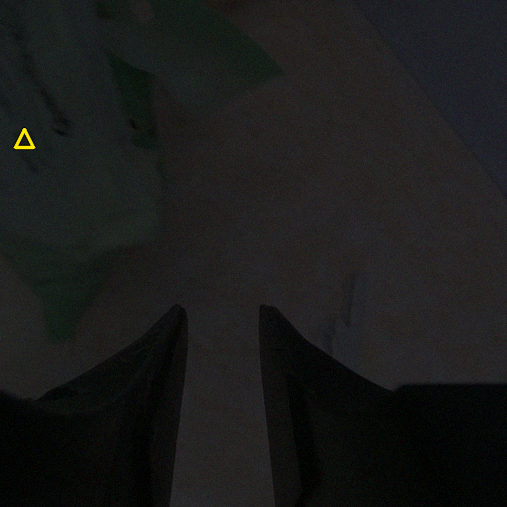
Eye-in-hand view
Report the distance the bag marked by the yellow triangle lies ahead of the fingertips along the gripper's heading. 73 mm
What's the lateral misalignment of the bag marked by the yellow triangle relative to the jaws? Left: 87 mm
